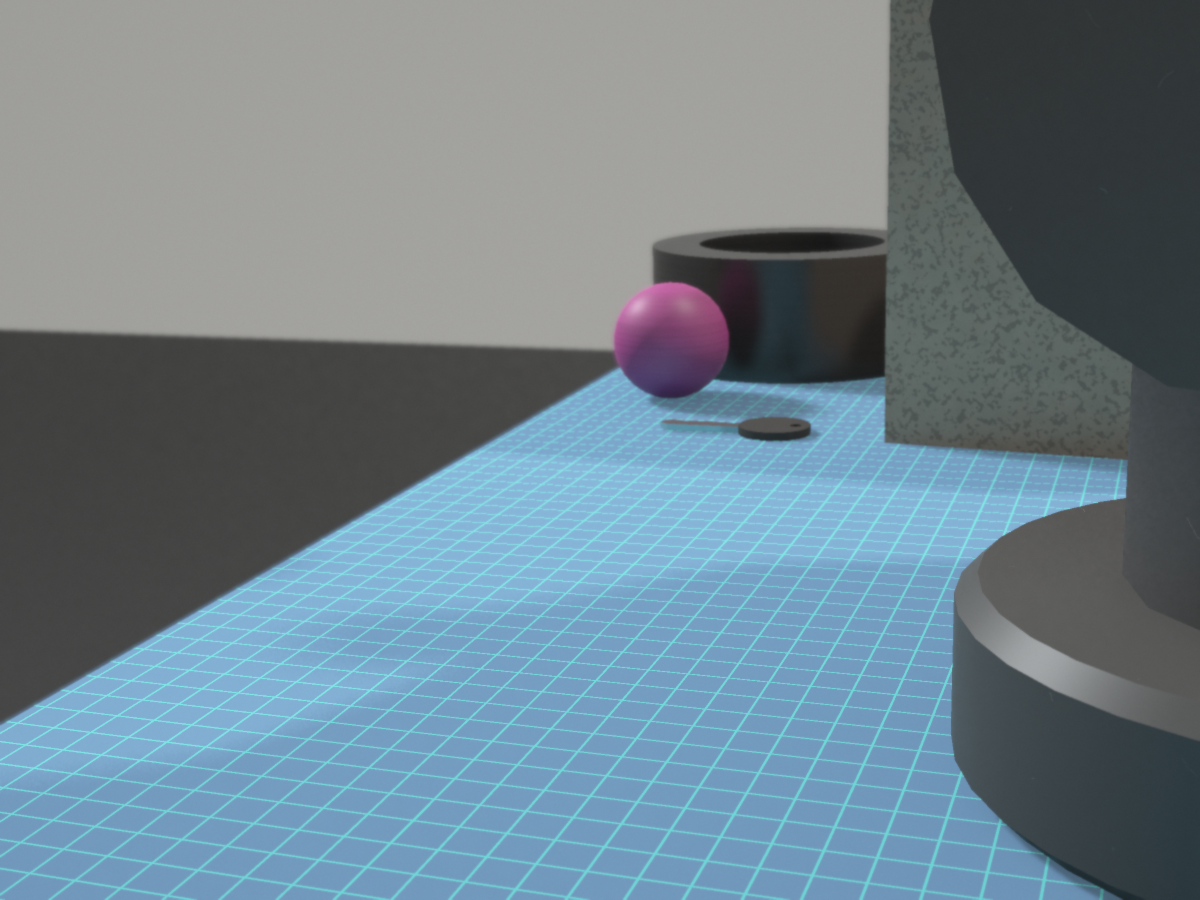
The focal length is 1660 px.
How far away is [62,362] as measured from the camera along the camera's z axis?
5596 millimetres

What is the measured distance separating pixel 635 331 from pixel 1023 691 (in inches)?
13.93

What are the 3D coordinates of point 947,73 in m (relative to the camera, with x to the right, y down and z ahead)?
(0.053, -0.057, 0.254)

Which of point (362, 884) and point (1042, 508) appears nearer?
point (362, 884)

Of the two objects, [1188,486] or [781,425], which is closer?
[1188,486]

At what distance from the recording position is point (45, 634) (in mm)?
2927

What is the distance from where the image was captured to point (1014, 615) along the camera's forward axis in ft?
0.896

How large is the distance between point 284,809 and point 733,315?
38.4cm

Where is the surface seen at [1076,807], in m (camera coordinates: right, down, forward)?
(0.072, 0.054, 0.251)

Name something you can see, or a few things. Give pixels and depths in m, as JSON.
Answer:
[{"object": "ball", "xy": [671, 340], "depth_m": 0.595}]

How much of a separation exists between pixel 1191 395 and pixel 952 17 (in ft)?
0.228

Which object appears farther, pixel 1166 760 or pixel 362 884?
pixel 362 884

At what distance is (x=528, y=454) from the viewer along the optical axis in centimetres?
54.0

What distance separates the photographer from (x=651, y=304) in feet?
1.970

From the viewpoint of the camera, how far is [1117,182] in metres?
0.238

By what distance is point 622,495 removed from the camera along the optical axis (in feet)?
1.598

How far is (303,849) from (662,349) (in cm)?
34.4

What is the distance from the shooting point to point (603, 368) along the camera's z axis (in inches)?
205.37
